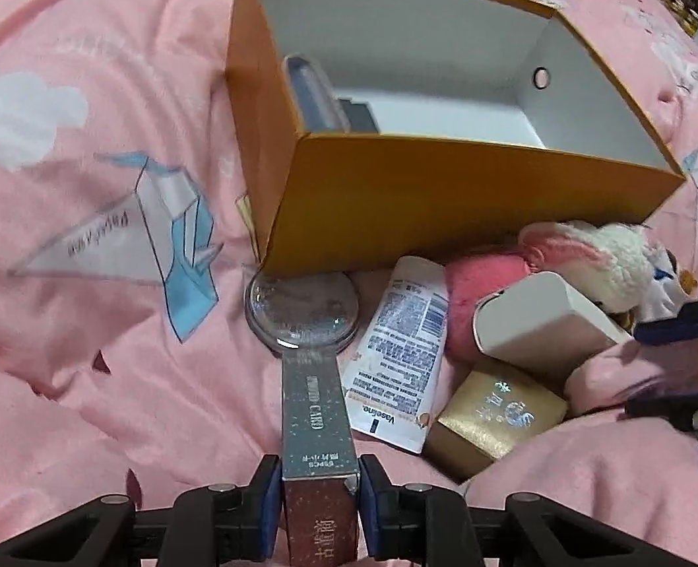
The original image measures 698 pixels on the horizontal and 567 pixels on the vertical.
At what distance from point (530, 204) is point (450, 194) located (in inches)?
2.47

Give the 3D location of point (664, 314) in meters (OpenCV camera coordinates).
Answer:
(0.214, 0.014, 0.284)

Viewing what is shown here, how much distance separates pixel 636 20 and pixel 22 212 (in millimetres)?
1150

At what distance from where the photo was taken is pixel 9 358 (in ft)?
0.555

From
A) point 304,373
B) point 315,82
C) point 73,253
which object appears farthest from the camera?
point 315,82

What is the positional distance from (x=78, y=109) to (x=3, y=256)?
104 mm

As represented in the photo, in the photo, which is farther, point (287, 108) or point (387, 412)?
point (387, 412)

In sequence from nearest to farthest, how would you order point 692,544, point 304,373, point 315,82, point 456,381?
point 692,544
point 304,373
point 315,82
point 456,381

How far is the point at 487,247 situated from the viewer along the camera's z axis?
1.046ft

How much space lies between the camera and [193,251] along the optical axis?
273 millimetres

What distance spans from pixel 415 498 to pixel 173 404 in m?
0.157

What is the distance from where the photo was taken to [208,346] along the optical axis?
0.839ft

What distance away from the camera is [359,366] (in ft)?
0.921

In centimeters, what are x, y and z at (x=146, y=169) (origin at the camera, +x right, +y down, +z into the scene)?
(-11.2, -6.7, 25.4)

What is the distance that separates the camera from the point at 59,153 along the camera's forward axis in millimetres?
210

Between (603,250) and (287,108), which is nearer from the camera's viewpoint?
(287,108)

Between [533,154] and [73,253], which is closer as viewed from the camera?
[73,253]

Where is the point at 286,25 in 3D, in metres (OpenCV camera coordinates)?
(-0.048, -0.215, 0.364)

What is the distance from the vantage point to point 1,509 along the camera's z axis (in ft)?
0.373

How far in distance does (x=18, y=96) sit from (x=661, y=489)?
0.344m

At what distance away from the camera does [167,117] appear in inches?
10.87

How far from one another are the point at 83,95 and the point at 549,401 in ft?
1.041

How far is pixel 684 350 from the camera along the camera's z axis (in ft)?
0.688
